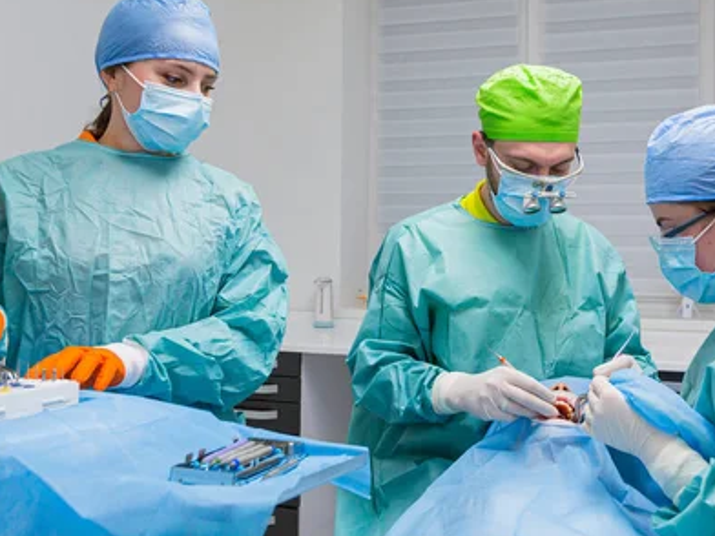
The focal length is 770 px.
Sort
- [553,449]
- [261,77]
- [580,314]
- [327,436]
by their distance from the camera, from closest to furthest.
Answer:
[553,449], [580,314], [327,436], [261,77]

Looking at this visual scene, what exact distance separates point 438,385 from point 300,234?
7.25 feet

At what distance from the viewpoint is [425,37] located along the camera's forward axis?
139 inches

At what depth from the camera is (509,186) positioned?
1386mm

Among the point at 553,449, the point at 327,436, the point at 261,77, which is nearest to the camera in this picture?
the point at 553,449

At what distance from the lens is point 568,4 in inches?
130

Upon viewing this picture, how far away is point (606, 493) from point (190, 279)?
0.81 metres

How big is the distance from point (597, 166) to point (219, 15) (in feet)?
5.78

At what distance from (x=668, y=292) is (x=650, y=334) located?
40 centimetres

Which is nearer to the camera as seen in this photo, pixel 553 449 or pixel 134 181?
pixel 553 449

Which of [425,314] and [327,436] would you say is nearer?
[425,314]

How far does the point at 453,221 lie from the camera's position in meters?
1.49

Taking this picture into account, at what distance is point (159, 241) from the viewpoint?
141 cm

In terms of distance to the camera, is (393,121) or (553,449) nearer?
(553,449)

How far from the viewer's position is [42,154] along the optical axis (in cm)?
147

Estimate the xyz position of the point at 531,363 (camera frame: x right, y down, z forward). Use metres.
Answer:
(0.32, 0.18, 1.38)

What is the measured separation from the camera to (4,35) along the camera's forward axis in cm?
226

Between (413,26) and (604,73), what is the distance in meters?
0.91

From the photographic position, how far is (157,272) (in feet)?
4.56

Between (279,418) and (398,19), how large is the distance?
6.40ft

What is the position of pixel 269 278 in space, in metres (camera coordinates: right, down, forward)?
(-0.17, 0.02, 1.53)

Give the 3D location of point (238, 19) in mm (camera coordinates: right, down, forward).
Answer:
(-531, -1116, 3515)

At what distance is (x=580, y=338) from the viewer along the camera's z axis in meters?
1.39
